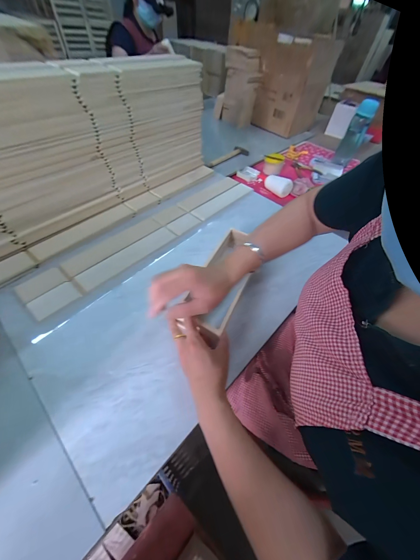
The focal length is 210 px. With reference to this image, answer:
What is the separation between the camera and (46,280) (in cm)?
47.5

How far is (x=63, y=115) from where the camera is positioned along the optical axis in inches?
17.22

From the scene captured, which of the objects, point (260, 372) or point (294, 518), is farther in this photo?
point (260, 372)

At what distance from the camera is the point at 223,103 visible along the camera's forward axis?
3.792 ft

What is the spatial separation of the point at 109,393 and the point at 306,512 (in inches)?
12.13

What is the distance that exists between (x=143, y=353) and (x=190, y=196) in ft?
1.758

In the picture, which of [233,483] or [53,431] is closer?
[233,483]

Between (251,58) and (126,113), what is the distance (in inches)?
36.35

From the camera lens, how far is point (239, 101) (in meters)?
1.139

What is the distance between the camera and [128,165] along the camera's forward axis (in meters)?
0.612

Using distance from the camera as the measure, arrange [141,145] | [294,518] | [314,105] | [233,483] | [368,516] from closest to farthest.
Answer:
[368,516], [294,518], [233,483], [141,145], [314,105]

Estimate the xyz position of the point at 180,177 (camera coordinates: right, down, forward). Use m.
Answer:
(-0.107, -0.369, 0.765)

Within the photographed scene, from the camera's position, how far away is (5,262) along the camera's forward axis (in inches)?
19.18

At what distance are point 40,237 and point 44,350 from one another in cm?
30.4

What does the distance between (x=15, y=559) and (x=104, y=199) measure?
2.181 feet

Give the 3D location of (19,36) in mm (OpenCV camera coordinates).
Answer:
(-554, -708, 614)

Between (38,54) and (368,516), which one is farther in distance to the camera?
(38,54)

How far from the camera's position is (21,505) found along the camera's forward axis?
0.273 metres

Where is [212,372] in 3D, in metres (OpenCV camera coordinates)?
(0.004, 0.143, 0.325)

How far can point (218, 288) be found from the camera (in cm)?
32.9

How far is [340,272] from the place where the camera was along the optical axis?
0.229 meters

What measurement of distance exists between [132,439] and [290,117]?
1.410 m

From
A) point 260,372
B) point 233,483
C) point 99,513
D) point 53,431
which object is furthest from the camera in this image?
point 260,372
